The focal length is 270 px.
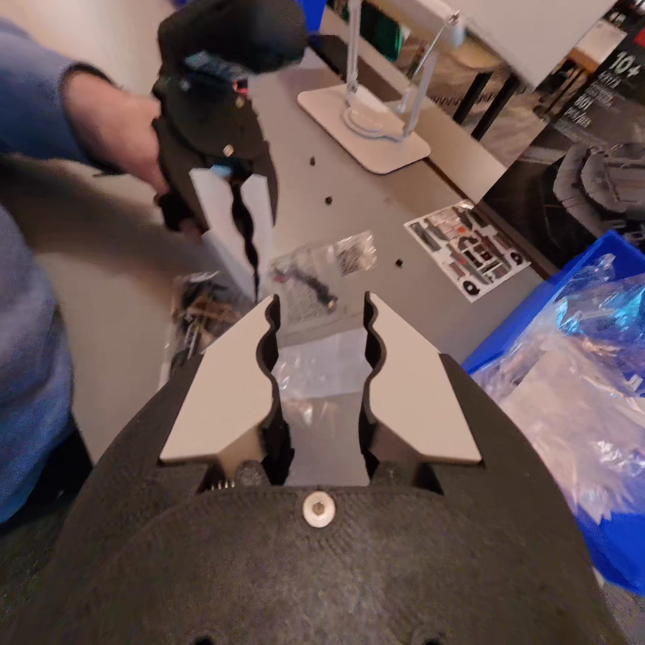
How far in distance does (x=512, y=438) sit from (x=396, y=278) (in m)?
0.305

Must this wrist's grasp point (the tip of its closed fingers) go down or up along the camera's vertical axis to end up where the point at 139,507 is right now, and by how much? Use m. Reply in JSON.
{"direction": "down", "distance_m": 0.051}

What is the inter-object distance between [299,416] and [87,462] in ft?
0.891

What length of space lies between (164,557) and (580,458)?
1.030ft

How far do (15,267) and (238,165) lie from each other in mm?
199

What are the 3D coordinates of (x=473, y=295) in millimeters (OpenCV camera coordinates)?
(208, -37, 372)

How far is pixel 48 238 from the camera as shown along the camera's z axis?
276 mm

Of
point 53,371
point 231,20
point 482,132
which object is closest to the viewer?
point 231,20

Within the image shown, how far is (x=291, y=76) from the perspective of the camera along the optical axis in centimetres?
51.0

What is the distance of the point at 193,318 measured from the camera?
0.867 ft

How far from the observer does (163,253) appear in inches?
11.70

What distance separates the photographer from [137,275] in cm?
28.0

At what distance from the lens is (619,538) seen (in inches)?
8.52

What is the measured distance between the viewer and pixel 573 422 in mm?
251

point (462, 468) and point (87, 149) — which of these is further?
point (87, 149)

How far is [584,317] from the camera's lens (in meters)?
0.315

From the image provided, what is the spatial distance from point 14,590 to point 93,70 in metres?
1.071

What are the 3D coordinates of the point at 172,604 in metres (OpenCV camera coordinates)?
(-0.022, 0.041, 0.039)

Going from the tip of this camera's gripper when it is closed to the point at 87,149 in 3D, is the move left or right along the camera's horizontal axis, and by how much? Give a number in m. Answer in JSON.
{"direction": "left", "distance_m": 0.199}

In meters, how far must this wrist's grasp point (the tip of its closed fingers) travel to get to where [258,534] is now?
0.119

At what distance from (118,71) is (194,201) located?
1.410 feet

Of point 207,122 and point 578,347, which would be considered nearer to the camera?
point 207,122

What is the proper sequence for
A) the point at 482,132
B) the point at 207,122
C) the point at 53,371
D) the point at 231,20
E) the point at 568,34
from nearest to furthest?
1. the point at 231,20
2. the point at 207,122
3. the point at 53,371
4. the point at 568,34
5. the point at 482,132

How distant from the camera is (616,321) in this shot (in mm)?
309

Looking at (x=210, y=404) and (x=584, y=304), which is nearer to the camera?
(x=210, y=404)

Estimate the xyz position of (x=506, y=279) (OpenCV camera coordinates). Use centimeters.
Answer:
(27.1, -6.3, 39.9)

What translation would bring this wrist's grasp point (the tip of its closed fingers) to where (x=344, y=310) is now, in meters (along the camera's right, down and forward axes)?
(0.025, 0.001, 0.164)
